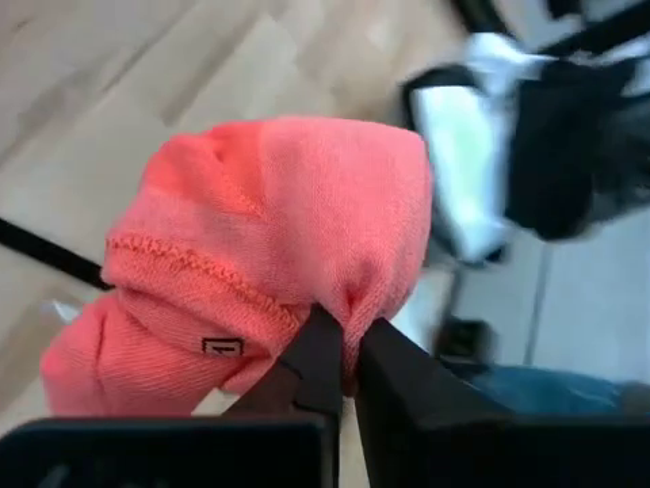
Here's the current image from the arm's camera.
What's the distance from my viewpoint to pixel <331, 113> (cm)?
40 cm
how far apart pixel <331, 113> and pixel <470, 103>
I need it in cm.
12 cm
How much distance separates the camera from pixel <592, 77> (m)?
0.32 m
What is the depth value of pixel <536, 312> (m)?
2.33 m
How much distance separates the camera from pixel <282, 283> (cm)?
11 cm
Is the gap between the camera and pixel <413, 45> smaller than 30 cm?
no
